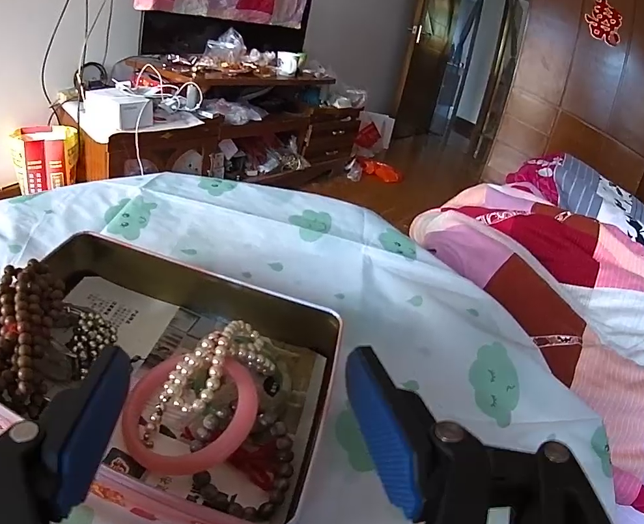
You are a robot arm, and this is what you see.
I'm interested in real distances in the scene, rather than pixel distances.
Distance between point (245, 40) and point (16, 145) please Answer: 104.4 centimeters
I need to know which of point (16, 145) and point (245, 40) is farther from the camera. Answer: point (245, 40)
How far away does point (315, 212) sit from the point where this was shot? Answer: 43.0 centimeters
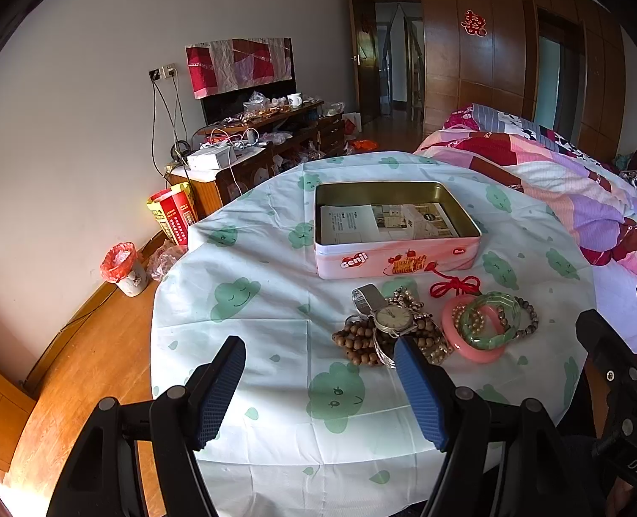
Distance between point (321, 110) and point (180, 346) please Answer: 199.9 centimeters
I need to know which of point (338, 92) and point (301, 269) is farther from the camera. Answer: point (338, 92)
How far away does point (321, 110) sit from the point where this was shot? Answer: 178.6 centimeters
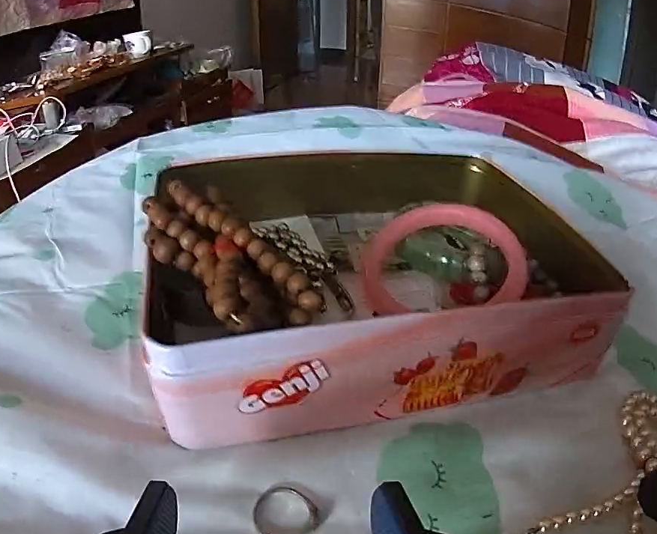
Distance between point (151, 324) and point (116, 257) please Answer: 12.1 centimeters
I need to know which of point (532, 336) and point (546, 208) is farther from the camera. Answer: point (546, 208)
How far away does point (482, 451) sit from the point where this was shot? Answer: 14.7 centimeters
